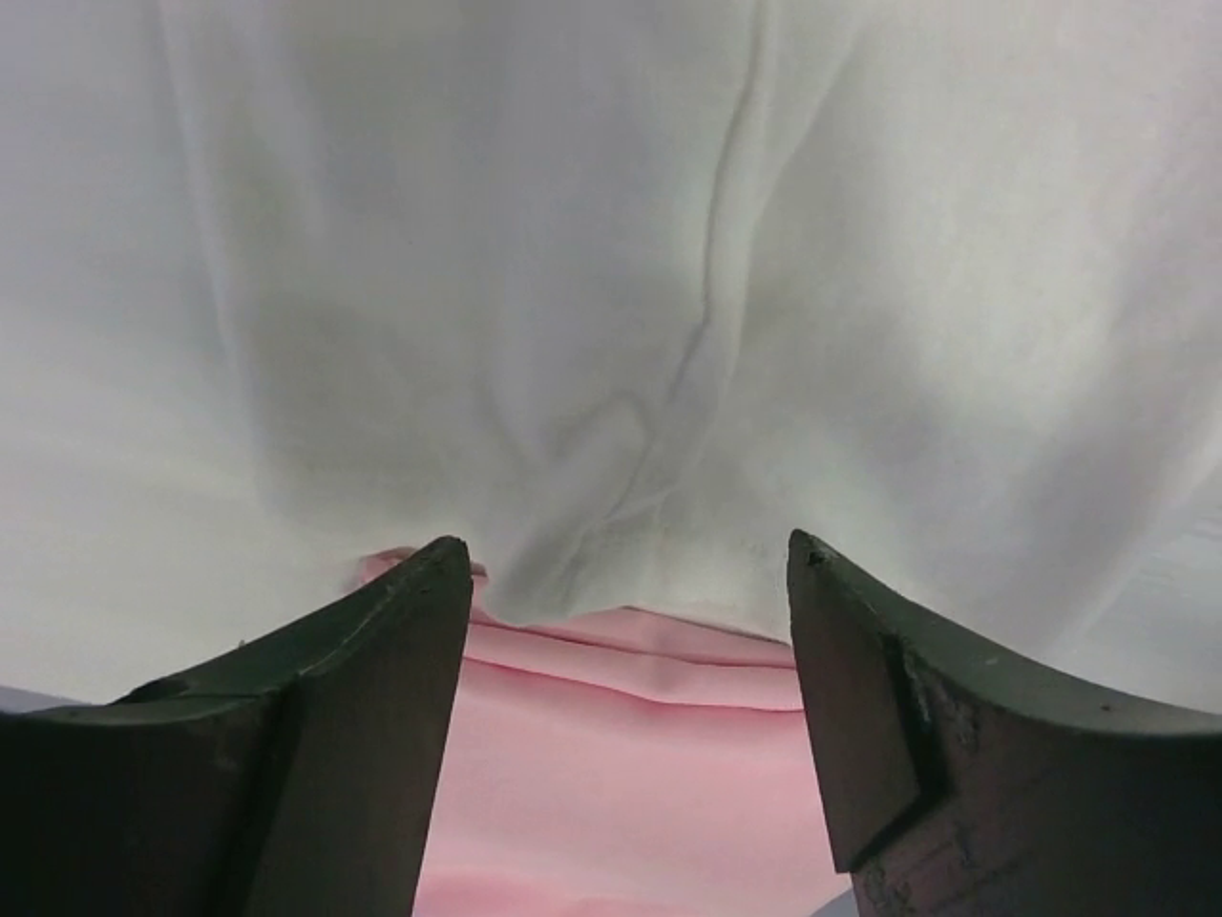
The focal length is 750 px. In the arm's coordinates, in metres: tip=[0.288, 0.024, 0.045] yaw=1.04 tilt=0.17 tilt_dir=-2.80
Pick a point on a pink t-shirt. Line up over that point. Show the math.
Pink t-shirt: pixel (611, 765)
Spot straight below the gripper: (642, 457)
Error right in the picture ≈ -0.006 m
Error up in the picture ≈ -0.108 m
Picture right, in the arm's axes = (cos(yaw), sin(yaw)) = (cos(1.04), sin(1.04)) = (0.506, 0.862)
Picture up, in the arm's axes = (-sin(yaw), cos(yaw)) = (-0.862, 0.506)
Move = error right × picture right + error up × picture up = -0.006 × (0.506, 0.862) + (-0.108) × (-0.862, 0.506) = (0.090, -0.060) m
Target = tip + move = (0.288, 0.024) + (0.090, -0.060) = (0.378, -0.036) m
Distance to move = √(0.090² + (-0.060)²) = 0.108 m
Lined up before the move (within 0.02 m)? 0.108 ≥ 0.02, so no
